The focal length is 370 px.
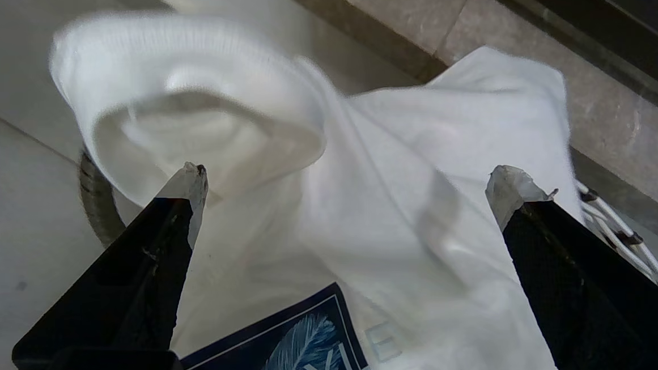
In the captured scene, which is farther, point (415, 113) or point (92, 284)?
point (415, 113)

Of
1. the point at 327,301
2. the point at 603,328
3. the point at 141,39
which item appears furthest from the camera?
the point at 327,301

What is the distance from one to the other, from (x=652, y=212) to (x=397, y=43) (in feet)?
0.949

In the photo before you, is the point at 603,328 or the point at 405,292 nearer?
the point at 603,328

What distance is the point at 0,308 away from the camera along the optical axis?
445mm

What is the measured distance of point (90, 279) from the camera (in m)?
0.073

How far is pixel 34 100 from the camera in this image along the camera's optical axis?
0.507 m

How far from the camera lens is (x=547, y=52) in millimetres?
348

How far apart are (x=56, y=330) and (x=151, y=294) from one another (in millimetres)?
18

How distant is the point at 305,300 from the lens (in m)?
0.143

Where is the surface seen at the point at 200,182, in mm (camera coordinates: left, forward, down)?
(39, 111, -1)

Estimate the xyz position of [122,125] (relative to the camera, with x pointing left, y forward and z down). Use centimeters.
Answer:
(6.8, 11.8, -2.0)

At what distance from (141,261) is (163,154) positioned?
0.200 ft

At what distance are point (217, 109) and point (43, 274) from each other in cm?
49.7

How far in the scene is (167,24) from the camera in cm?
10.9

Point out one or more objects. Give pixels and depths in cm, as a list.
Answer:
- white T-shirt [408,170]: 16.3 cm

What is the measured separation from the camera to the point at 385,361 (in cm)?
14.8

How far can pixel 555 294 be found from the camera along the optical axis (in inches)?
3.37
